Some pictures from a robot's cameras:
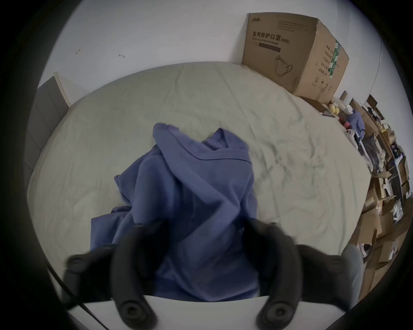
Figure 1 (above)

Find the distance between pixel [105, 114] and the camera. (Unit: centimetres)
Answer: 30.0
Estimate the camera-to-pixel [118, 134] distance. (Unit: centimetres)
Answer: 24.2
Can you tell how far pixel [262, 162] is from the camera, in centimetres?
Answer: 21.5
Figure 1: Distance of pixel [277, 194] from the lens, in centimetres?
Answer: 18.3
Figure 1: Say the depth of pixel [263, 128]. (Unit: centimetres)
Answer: 26.8
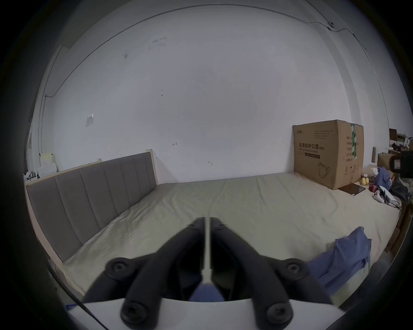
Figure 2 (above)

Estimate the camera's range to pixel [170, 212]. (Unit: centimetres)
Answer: 64.7
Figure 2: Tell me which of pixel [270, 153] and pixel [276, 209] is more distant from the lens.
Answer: pixel [270, 153]
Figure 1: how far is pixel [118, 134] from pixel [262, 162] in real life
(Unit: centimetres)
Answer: 33.0
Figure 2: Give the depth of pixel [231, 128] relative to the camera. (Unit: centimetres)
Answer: 110.9
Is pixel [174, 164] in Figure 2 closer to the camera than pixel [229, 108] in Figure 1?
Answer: no
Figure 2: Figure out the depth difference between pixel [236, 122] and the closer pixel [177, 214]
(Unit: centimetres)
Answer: 46.6
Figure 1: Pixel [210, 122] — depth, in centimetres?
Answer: 26.8
